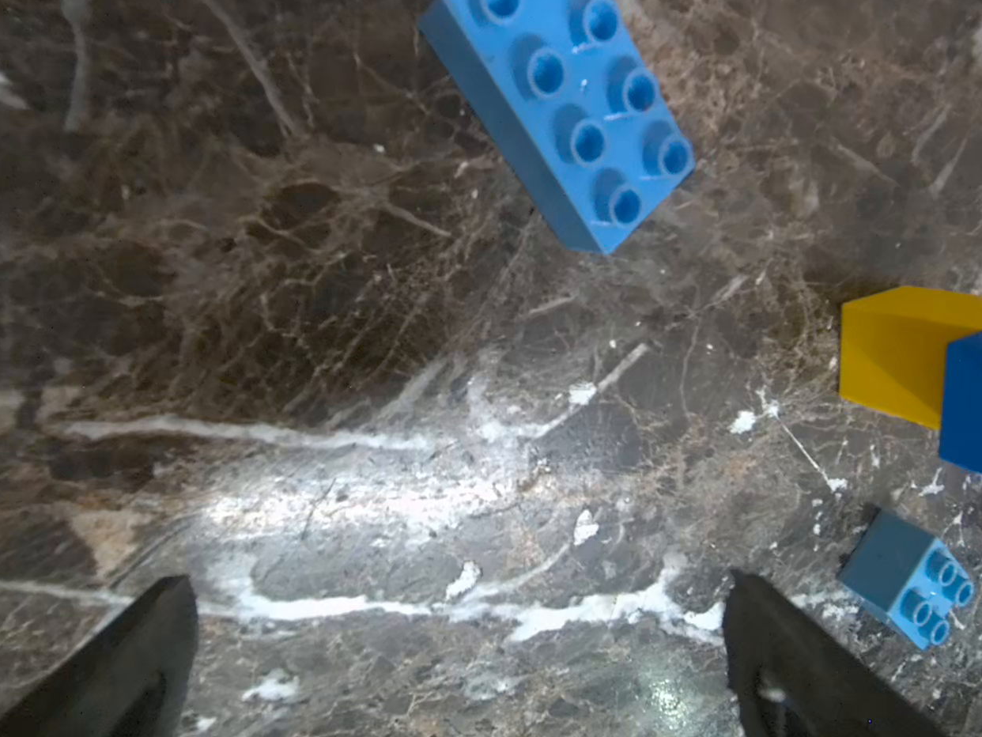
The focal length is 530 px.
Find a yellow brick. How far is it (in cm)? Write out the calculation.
Location: (900, 324)
Edge pixels: (927, 426), (945, 292)
Apparent size = √((945 − 927)² + (426 − 292)²) = 135 px
True size ≈ 4.1 cm
Distance from the camera = focal length × true size ÷ apparent size = 530 × 4.1 ÷ 135 = 16.1 cm
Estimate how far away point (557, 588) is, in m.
0.159
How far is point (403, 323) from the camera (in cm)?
13.0
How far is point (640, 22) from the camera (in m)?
0.138
